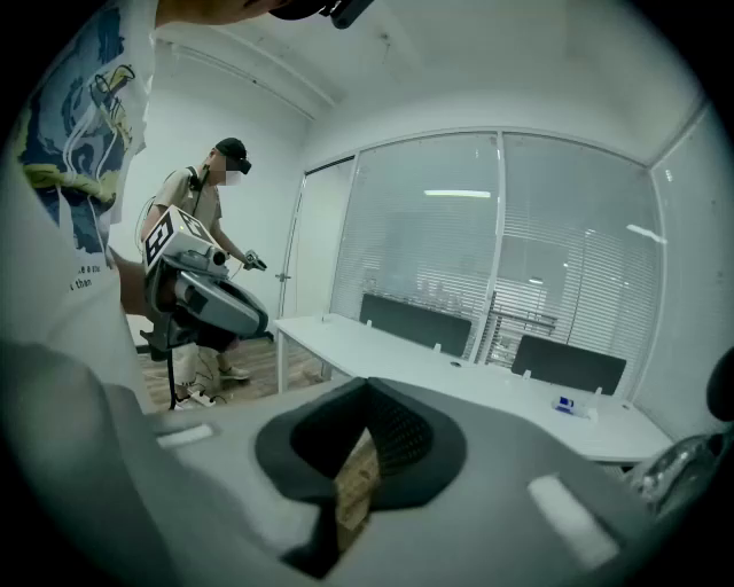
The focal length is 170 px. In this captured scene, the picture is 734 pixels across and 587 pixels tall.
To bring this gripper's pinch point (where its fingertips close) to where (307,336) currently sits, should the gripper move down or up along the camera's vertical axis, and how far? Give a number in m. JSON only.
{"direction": "down", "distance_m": 0.209}

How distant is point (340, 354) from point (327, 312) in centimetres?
83.3

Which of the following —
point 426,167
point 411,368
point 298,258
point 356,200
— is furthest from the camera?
point 298,258

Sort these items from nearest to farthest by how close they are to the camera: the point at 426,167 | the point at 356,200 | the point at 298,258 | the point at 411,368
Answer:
the point at 411,368 → the point at 426,167 → the point at 356,200 → the point at 298,258

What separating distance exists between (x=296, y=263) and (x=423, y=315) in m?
1.62

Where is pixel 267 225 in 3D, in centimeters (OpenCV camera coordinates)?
(-123.4, -80.9, 189.2)

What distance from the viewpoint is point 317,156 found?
5.922 ft

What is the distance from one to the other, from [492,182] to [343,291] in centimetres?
140.1

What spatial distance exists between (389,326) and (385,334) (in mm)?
64

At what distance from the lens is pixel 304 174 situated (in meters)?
1.97

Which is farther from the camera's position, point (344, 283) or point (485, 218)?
point (344, 283)

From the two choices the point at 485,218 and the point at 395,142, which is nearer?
the point at 485,218

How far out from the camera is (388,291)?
1278 mm

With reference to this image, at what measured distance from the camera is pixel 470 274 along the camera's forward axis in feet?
3.19

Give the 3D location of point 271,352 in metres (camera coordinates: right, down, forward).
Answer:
(-1.194, 0.764, 1.915)

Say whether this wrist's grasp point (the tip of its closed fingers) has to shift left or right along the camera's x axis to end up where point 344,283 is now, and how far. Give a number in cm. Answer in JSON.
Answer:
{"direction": "left", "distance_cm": 19.7}

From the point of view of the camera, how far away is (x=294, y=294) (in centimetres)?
204.0

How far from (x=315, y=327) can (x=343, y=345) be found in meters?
0.29

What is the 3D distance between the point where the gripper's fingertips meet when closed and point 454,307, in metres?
1.07

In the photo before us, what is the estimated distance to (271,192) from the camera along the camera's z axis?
71.93 inches

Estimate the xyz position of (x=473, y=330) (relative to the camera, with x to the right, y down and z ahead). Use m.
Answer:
(0.642, 0.245, 0.952)

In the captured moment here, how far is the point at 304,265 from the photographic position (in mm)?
1924

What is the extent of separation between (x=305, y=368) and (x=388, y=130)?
2576 millimetres

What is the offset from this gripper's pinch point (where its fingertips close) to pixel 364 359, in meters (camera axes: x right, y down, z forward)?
(-0.012, 0.284, 0.710)

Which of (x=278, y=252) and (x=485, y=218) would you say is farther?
(x=278, y=252)

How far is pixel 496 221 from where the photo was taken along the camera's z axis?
2.886 feet

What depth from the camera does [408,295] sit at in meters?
1.19
